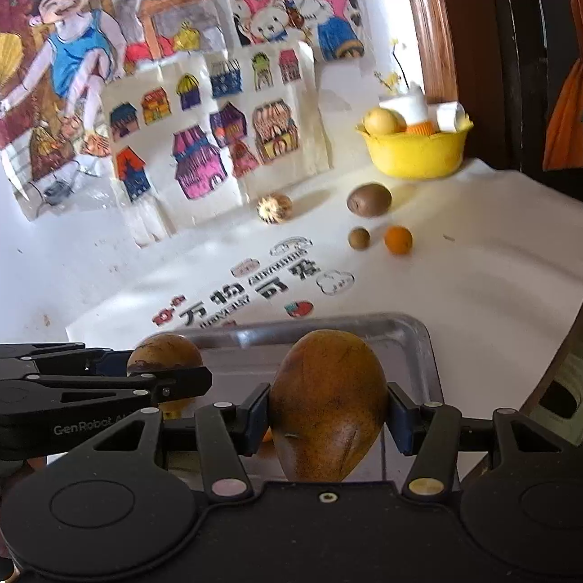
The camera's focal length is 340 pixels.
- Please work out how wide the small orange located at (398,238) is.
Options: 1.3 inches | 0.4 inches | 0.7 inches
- 1.3 inches
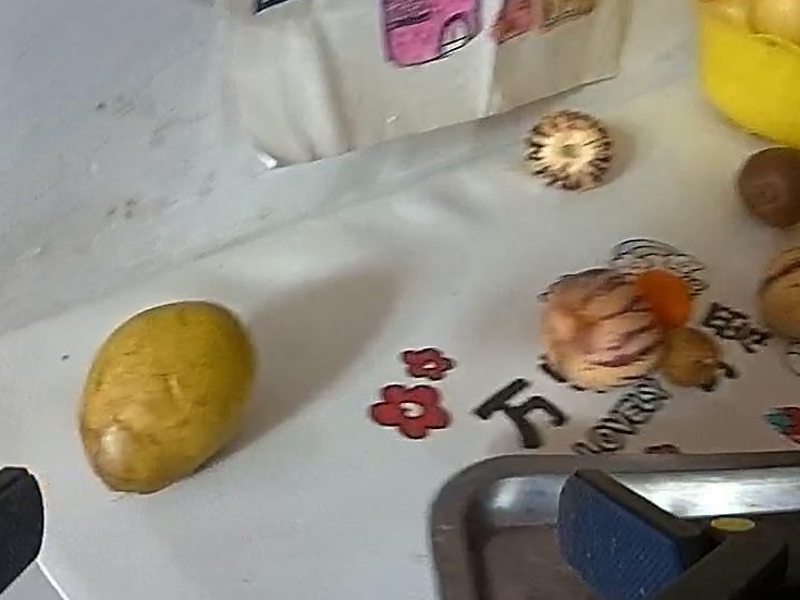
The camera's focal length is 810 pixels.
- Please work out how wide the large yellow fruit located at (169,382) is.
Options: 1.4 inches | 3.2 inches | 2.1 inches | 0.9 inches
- 2.1 inches
